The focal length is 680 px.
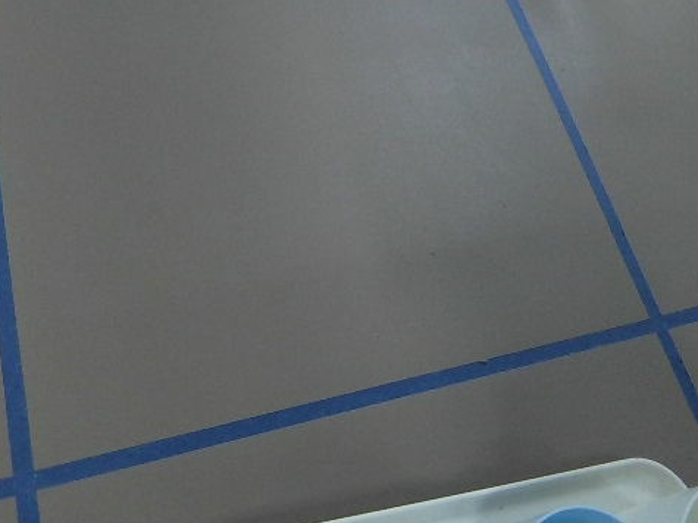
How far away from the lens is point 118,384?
0.373 metres

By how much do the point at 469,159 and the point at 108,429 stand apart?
0.966 feet

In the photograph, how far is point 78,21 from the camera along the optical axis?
1.494 ft

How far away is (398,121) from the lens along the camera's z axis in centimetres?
48.4

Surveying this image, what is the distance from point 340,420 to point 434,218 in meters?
0.151

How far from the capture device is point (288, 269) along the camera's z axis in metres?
0.421

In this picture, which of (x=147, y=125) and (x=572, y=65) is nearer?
(x=147, y=125)

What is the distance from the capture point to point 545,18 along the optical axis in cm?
55.6

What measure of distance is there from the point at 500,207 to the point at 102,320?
27.0cm

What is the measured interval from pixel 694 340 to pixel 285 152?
0.304 metres

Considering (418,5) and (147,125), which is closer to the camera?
(147,125)

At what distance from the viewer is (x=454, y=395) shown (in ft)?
1.361

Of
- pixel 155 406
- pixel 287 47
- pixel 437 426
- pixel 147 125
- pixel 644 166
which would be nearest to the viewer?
pixel 155 406

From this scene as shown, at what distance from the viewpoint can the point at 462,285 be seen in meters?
0.445

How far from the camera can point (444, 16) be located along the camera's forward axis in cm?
53.1

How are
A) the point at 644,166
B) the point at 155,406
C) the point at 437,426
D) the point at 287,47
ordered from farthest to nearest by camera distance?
the point at 644,166 → the point at 287,47 → the point at 437,426 → the point at 155,406

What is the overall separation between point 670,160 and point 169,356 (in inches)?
15.63

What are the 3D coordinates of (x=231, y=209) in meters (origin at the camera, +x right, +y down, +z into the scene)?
(-0.074, -0.033, 0.428)

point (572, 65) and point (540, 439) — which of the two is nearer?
point (540, 439)

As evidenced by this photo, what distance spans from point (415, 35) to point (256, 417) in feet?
1.013

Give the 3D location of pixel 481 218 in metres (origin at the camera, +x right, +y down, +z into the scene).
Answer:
(0.090, -0.030, 0.468)

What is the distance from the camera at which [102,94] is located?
1.438 ft

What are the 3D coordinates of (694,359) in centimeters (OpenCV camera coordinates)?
(23.1, 6.5, 46.3)
